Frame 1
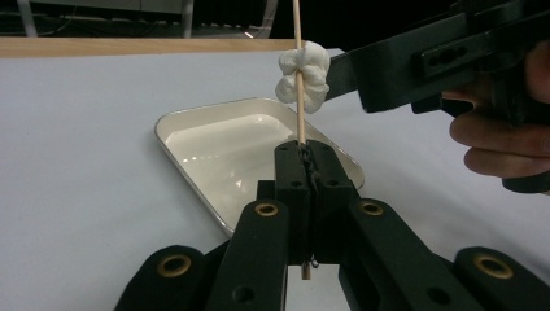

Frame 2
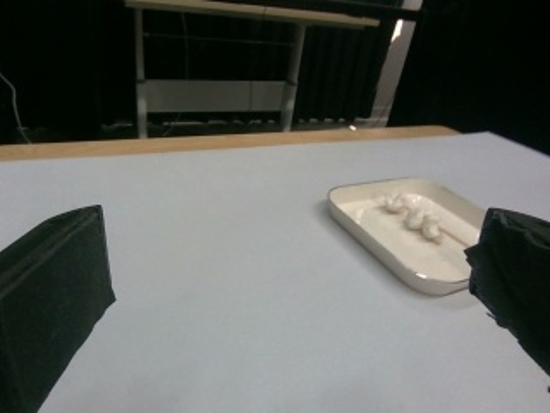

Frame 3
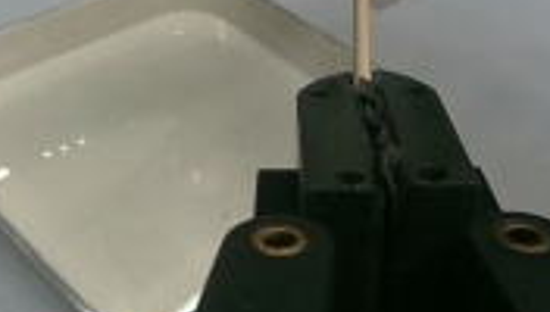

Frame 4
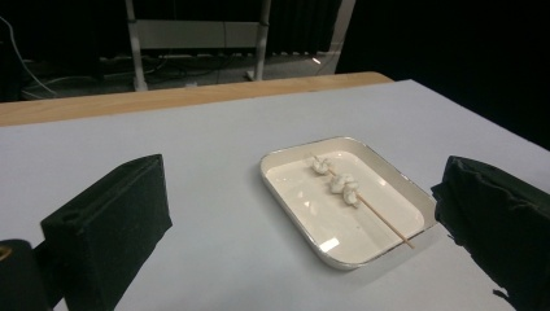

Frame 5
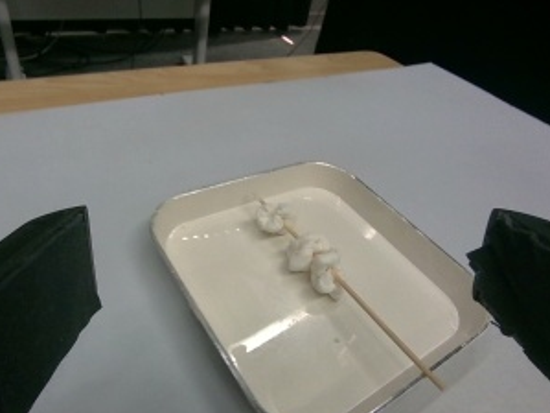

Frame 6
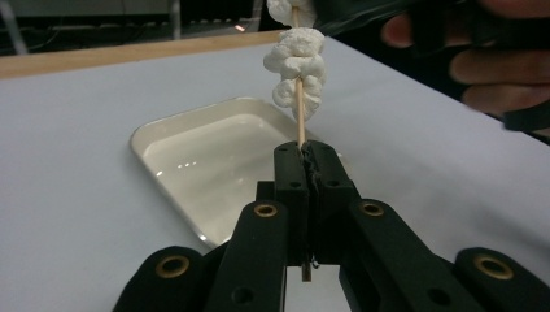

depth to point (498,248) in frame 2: 8.0 cm.
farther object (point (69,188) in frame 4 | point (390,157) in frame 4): Point (390,157) in frame 4.
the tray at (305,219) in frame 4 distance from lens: 26.7 cm.
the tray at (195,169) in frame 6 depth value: 23.9 cm.
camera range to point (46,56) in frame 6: 36.4 cm.
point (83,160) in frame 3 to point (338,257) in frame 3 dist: 17.4 cm.
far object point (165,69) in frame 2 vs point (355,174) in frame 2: Point (165,69) in frame 2.
